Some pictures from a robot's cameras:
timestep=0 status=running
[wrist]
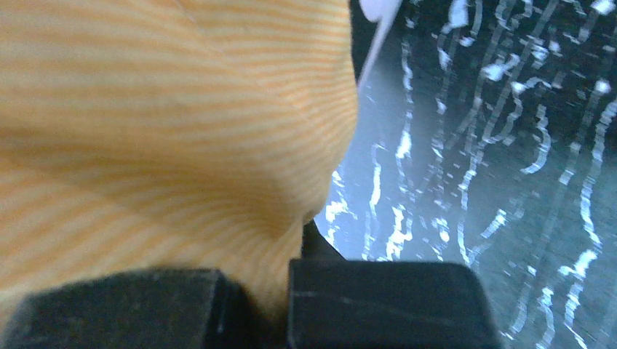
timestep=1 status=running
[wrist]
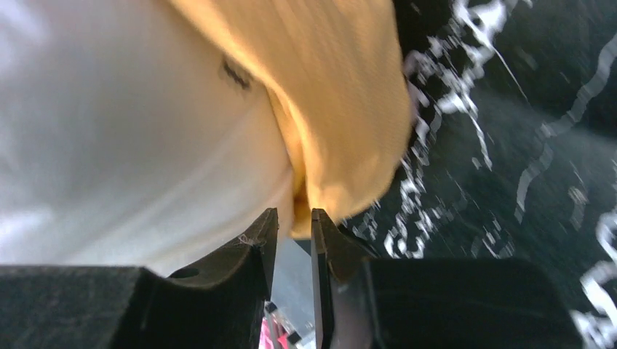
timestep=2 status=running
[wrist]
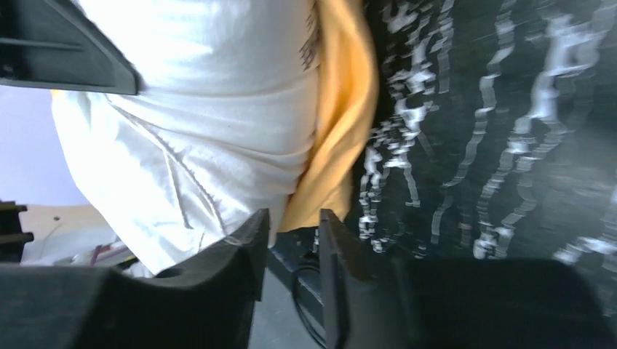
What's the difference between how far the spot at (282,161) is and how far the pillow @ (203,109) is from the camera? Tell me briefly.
By about 4.0 cm.
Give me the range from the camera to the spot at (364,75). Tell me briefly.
The spot at (364,75) sits about 23.7 cm away.
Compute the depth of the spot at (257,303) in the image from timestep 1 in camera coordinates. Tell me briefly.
Approximately 9.6 cm.
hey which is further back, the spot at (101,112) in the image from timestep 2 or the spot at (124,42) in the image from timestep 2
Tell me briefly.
The spot at (101,112) in the image from timestep 2 is deeper.
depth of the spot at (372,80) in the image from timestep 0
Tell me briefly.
It's about 30.6 cm away.
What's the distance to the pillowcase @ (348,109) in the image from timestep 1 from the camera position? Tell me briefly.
Roughly 18.9 cm from the viewpoint.
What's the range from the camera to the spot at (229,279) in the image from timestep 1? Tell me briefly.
That's 6.6 cm.
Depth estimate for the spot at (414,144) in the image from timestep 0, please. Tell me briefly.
Close to 27.1 cm.
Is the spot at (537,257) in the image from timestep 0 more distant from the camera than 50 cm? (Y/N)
N
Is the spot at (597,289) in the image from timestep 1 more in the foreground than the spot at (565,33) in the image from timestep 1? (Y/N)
N
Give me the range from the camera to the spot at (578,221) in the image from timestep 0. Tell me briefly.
Maybe 16.8 cm.
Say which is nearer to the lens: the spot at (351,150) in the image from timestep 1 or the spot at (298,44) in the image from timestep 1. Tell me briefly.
The spot at (298,44) in the image from timestep 1 is the nearer one.
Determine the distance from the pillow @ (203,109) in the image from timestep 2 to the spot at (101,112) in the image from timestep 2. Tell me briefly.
About 7.3 cm, straight-line.
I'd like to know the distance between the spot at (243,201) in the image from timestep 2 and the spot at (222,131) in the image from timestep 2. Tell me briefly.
The distance is about 5.6 cm.
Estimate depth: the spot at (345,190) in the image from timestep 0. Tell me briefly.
It's roughly 39.5 cm from the lens.
